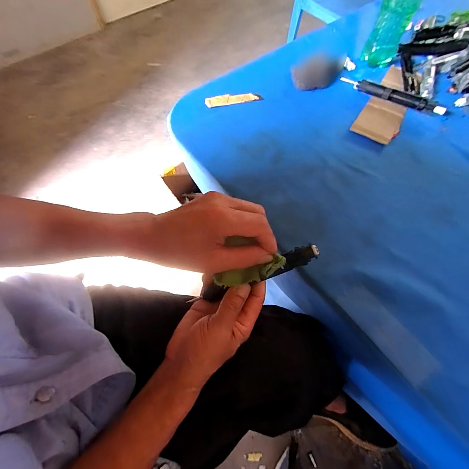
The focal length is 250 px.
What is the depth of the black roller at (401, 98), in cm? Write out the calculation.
Endpoints: (339, 79), (450, 113)
Physical span ≈ 21.3 cm
Span in pixels = √((450 - 339)² + (113 - 79)²) = 116 px
Distance = focal length · physical span / span in pixels = 250 · 21.3 / 116 = 45.9 cm
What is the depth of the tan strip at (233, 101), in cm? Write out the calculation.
Endpoints: (204, 103), (259, 95)
Physical span ≈ 10.5 cm
Span in pixels = √((259 - 204)² + (103 - 95)²) = 56 px
Distance = focal length · physical span / span in pixels = 250 · 10.5 / 56 = 46.9 cm
